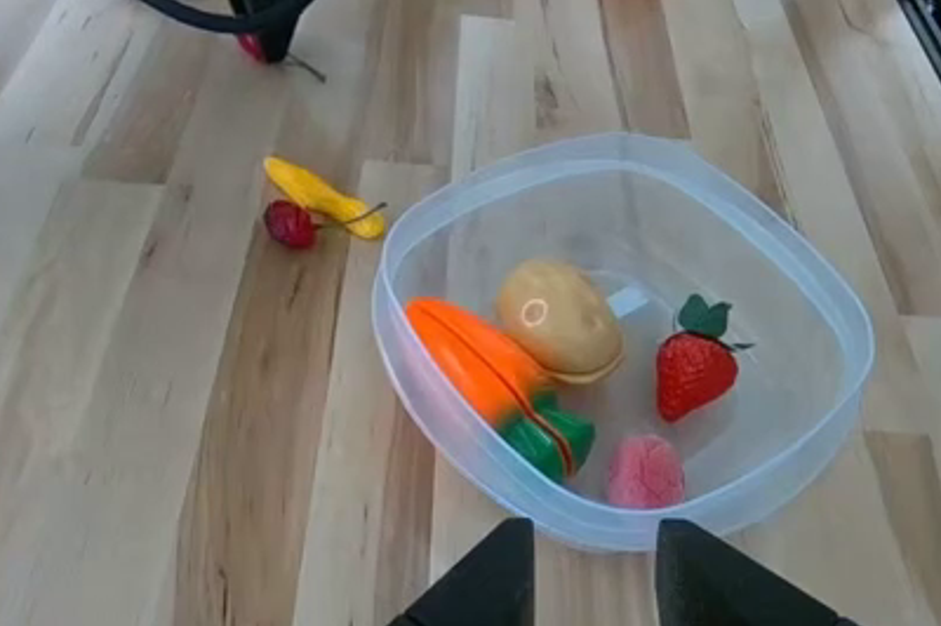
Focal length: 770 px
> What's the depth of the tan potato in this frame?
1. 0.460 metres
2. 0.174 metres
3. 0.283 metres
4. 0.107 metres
3
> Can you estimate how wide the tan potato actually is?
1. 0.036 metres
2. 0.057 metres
1
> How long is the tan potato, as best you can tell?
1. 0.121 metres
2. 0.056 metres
2
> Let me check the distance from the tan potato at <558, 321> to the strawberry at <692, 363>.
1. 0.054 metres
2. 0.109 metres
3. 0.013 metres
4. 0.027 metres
1
